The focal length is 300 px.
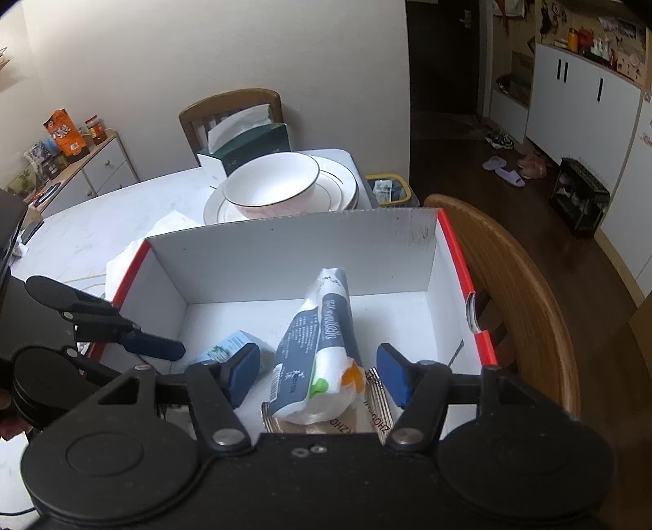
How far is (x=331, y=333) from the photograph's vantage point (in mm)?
199

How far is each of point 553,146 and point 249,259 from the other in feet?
7.382

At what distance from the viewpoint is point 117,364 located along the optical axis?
0.676 ft

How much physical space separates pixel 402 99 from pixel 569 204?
4.226 feet

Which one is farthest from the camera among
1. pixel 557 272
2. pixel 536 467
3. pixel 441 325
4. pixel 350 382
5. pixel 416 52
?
pixel 416 52

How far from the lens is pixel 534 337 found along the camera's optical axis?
249 mm

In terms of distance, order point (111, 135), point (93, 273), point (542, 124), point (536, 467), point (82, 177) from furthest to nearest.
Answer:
1. point (542, 124)
2. point (111, 135)
3. point (82, 177)
4. point (93, 273)
5. point (536, 467)

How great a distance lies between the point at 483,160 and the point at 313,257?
216.8cm

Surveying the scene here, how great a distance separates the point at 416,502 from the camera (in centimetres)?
3.9

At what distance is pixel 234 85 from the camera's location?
3.250 feet

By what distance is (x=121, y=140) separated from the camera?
1.096 metres

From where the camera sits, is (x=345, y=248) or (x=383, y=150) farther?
(x=383, y=150)

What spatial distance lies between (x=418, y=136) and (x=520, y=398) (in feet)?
8.245

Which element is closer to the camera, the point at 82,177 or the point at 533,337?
the point at 533,337

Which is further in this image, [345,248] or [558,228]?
[558,228]

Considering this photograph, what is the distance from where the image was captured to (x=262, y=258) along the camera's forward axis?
282 millimetres

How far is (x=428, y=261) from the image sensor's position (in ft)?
0.902

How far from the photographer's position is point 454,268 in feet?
0.655

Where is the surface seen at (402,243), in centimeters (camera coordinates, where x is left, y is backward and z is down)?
(-7.2, -26.1, -3.2)

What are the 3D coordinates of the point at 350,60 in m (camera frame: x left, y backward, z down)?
(-0.113, -0.931, -0.826)

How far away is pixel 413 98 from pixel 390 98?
1.682m

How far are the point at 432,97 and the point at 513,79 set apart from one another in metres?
0.821

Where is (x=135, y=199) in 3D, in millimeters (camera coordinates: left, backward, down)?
(409, -568, -177)
